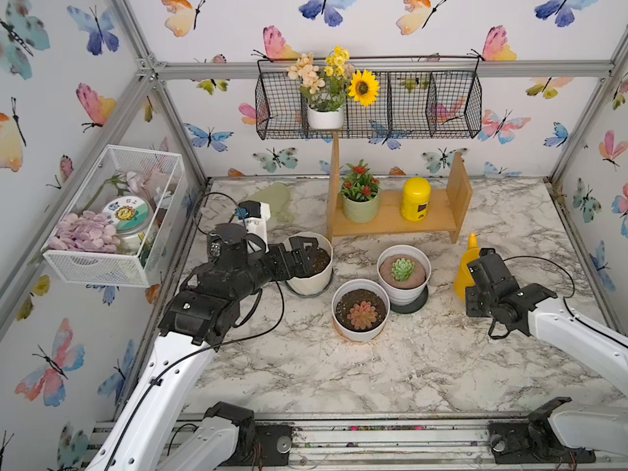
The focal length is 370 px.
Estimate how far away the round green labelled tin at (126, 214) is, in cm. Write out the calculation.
Physical size ≈ 7.1 cm
Edges: (126, 195), (126, 232)
Size in the image = 232 - 195 = 37 px
Distance = focal length × physical size / size in the image = 370 × 7.1 / 37 = 71.0 cm
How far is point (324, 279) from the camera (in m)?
0.877
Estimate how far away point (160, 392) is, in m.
0.433
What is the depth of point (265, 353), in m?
0.882
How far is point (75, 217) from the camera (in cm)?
61.9
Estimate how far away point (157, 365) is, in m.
0.450
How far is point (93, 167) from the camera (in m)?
0.701
